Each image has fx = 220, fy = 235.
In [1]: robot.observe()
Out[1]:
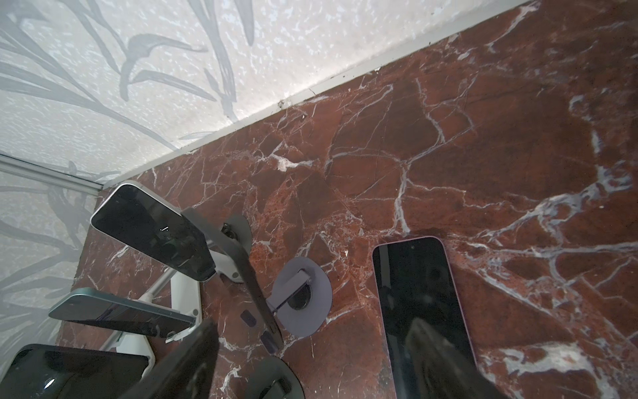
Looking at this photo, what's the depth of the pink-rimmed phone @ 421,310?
8.4 in
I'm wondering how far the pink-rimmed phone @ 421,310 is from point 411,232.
2.8 in
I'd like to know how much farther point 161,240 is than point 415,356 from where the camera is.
7.0 in
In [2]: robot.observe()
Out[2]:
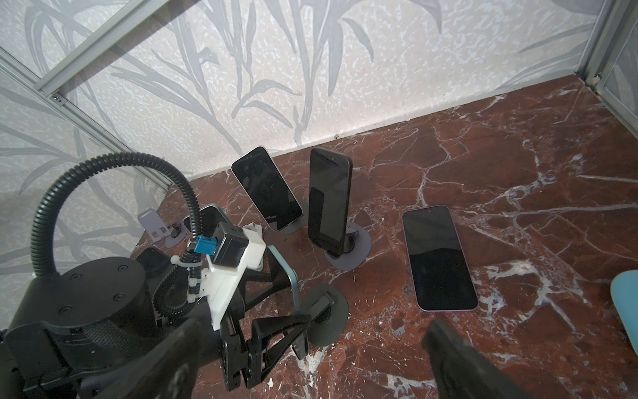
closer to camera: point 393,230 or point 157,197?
point 393,230
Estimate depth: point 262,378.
9.2 in
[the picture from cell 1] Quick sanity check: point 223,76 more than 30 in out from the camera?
no
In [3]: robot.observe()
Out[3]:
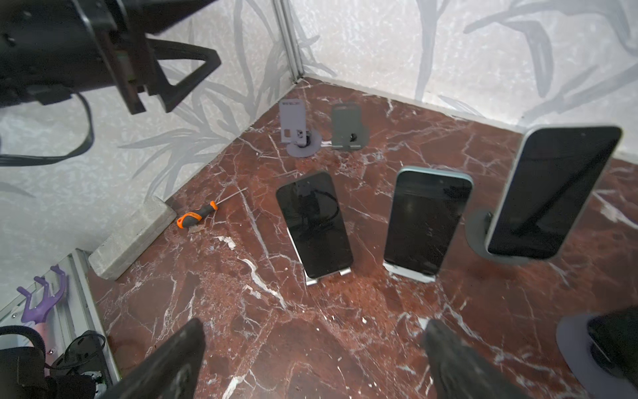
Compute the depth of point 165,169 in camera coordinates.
22.5 in
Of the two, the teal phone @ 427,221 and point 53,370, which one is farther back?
point 53,370
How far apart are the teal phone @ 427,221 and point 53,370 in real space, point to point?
22.8 in
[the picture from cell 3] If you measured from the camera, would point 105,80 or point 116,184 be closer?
point 105,80
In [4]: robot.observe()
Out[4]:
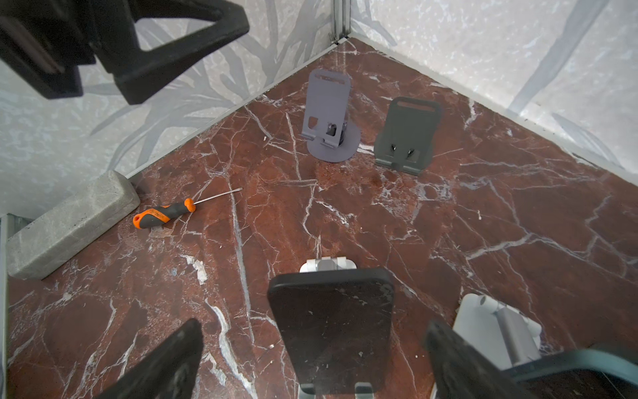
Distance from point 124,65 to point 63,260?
14.2 in
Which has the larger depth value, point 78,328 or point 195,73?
point 195,73
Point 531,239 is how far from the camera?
9.9 in
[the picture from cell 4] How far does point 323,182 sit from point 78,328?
13.9 in
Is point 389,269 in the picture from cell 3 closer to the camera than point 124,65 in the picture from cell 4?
no
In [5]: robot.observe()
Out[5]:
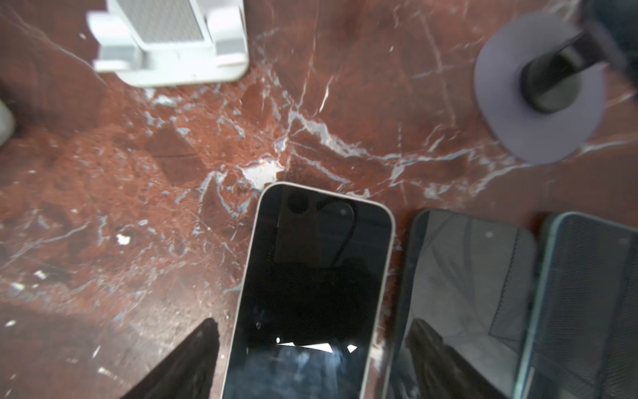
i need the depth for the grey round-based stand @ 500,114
5.2 in
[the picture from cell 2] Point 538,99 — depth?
15.8 in
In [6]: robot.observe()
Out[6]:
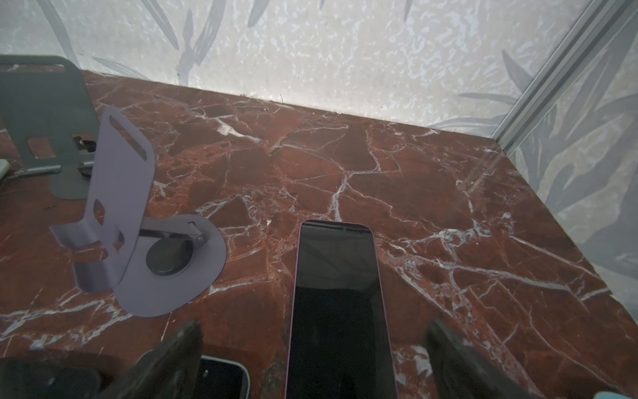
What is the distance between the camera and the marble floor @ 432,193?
11.1 in
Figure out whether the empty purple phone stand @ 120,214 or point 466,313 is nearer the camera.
the empty purple phone stand @ 120,214
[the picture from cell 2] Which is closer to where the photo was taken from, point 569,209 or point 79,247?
point 569,209
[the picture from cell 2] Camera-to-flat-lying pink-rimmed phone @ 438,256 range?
12.7 in
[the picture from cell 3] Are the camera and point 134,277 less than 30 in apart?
yes
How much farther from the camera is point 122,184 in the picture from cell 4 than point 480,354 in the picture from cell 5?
8.3 in
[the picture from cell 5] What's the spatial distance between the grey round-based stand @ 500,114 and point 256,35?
5.8 in
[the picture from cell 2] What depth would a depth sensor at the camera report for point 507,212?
12.7 in
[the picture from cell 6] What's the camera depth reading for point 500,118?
16.1 in
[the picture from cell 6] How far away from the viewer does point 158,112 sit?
12.9 in
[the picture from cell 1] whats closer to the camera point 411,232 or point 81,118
point 411,232
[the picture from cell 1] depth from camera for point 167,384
2.5 in
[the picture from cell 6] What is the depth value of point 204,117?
13.1 in
